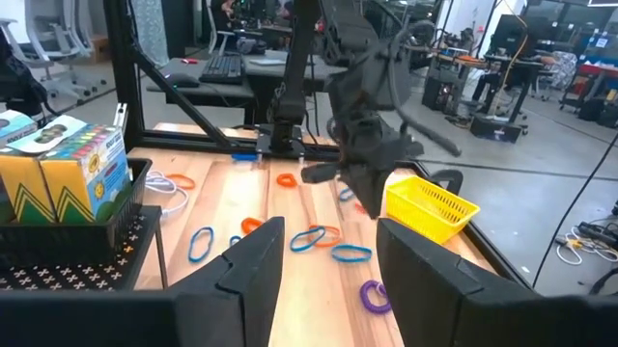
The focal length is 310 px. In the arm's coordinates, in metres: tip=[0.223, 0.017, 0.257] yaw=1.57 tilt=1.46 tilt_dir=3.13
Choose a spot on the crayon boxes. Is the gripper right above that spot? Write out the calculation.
Crayon boxes: pixel (66, 175)
Spot straight below the gripper: below the image
Gap right in the image: about -0.171 m
Gap up in the image: about 0.101 m
Image right, in the arm's axes = (cos(yaw), sin(yaw)) = (cos(1.57), sin(1.57)) = (0.001, 1.000)
Image up, in the arm's axes = (-sin(yaw), cos(yaw)) = (-1.000, 0.001)
Move = gap right * image right + gap up * image up = -0.171 * (0.001, 1.000) + 0.101 * (-1.000, 0.001) = (-0.101, -0.171) m
New position = tip + move = (0.223, 0.017) + (-0.101, -0.171) = (0.122, -0.154) m
Length of the move = sqrt((-0.101)^2 + (-0.171)^2) = 0.199 m
Lined up (within 0.02 m)? 0.199 >= 0.02, so no
